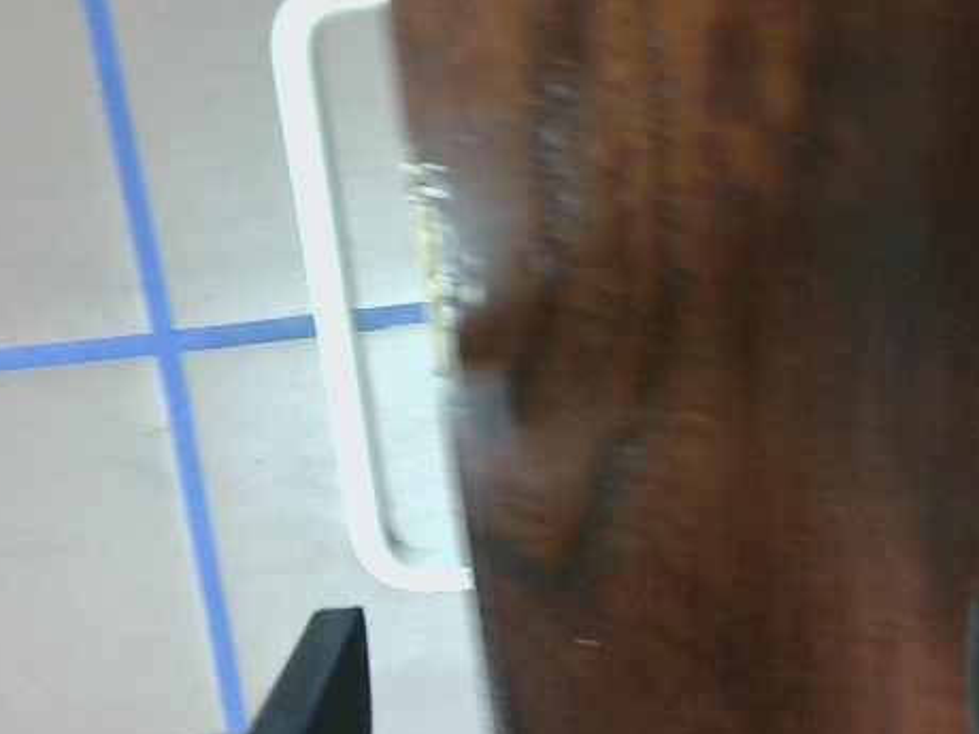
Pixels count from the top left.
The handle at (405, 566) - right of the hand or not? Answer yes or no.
No
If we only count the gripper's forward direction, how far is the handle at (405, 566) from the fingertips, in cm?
Depth-wise, along the approach, the handle at (405, 566) lies in front of the fingers by 27.3 cm.
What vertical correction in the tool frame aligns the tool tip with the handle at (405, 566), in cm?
The up/down offset of the handle at (405, 566) from the tool axis, in the end effector's frame, is 10.7 cm down.
